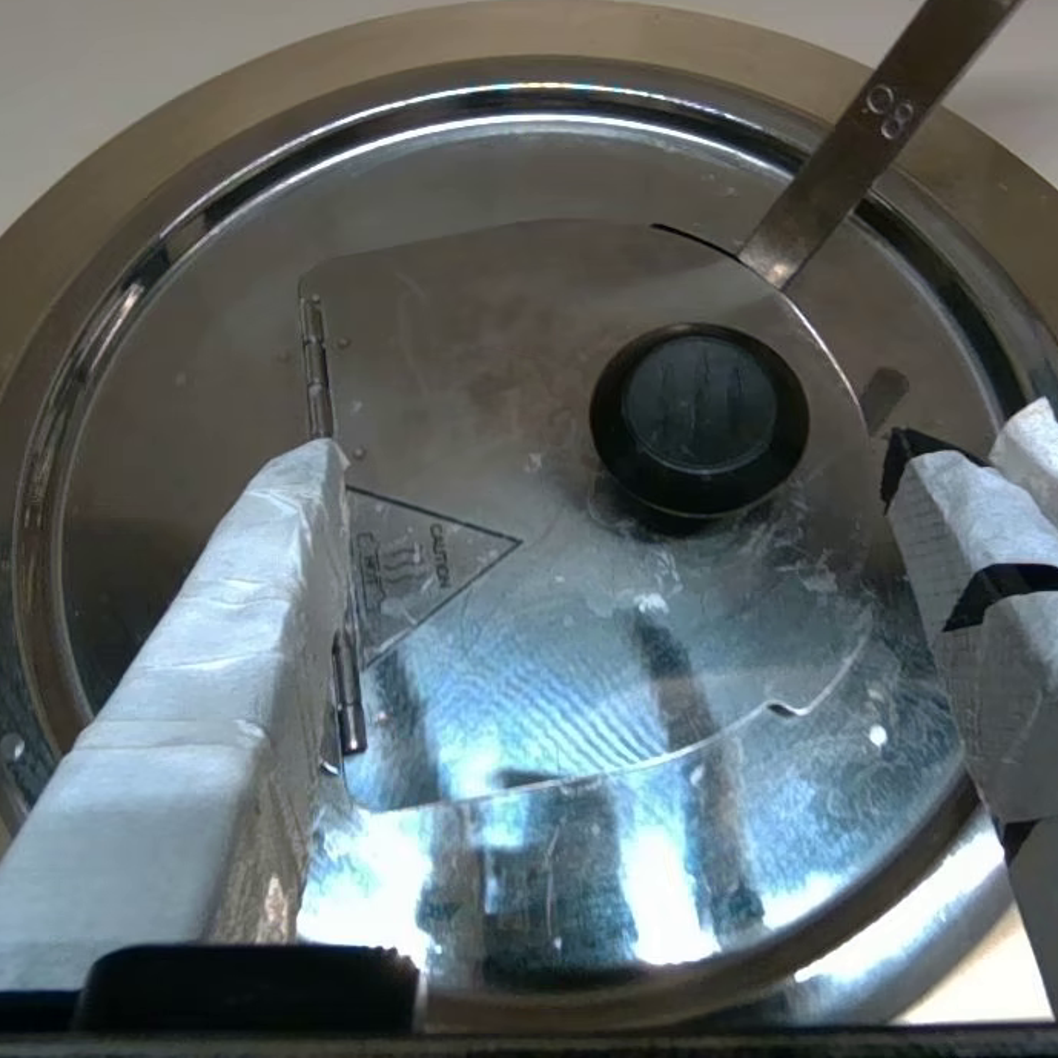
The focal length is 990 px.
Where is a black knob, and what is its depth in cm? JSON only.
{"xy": [702, 412], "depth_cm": 19.4}
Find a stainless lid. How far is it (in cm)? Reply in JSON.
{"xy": [509, 642], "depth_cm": 19.7}
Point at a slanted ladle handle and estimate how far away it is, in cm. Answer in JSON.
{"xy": [877, 122], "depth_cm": 19.9}
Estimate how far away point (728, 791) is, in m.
0.183
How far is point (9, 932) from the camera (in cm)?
6.2
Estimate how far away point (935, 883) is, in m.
0.175
